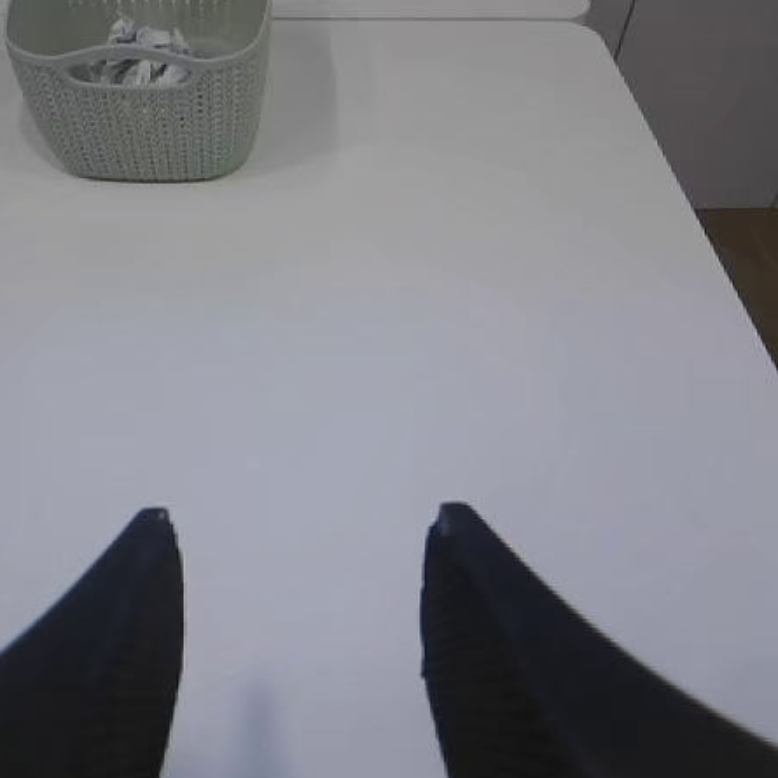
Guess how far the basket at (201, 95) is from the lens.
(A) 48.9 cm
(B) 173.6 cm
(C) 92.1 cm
A

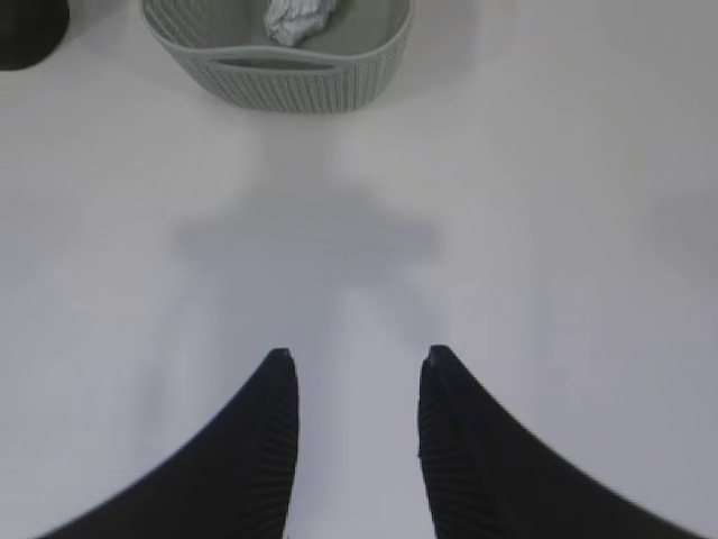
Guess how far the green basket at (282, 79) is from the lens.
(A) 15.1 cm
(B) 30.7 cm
B

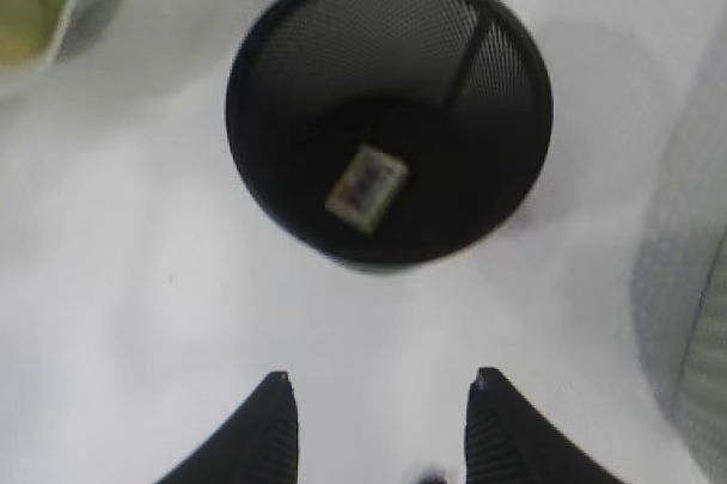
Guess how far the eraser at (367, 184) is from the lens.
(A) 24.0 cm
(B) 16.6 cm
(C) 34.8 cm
A

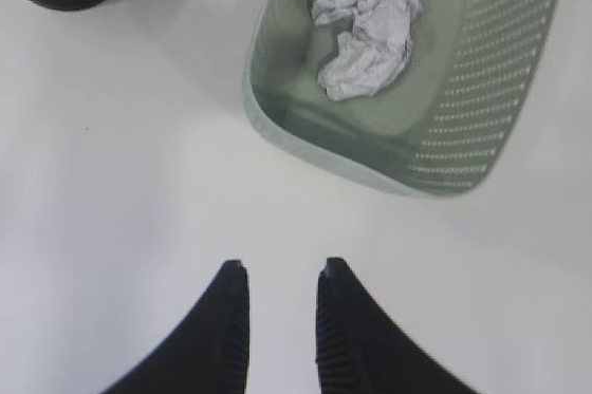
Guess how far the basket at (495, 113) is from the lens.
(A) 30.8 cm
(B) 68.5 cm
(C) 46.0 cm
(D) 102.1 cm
A

